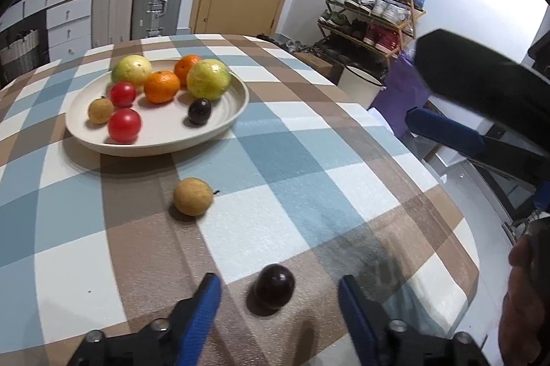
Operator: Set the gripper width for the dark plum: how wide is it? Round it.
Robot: 3 cm
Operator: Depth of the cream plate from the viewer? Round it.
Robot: 19 cm
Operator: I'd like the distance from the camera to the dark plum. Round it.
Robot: 16 cm
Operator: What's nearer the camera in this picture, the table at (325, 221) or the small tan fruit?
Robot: the small tan fruit
